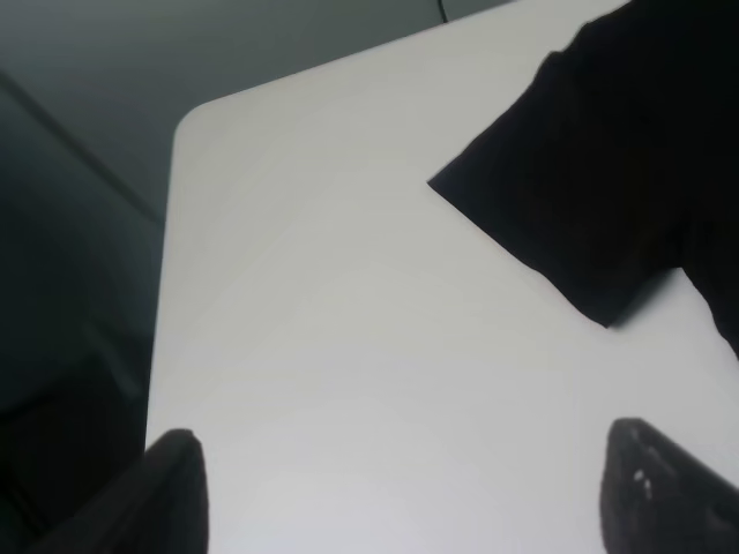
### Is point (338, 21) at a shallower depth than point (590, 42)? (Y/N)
N

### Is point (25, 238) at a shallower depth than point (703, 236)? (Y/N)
N

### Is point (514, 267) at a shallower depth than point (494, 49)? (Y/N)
Y

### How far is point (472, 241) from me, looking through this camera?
45.9 cm

